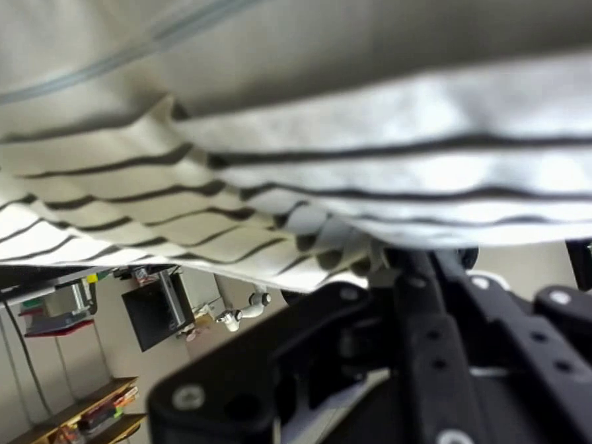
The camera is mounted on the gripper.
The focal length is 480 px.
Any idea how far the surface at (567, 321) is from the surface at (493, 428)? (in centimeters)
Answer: 4.4 cm
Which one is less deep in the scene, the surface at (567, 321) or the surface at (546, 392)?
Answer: the surface at (546, 392)
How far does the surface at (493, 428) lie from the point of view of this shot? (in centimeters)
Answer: 8.0 cm
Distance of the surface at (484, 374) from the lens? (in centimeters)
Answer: 9.4 cm
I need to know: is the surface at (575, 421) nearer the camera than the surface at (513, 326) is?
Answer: yes
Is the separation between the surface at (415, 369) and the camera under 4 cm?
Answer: no
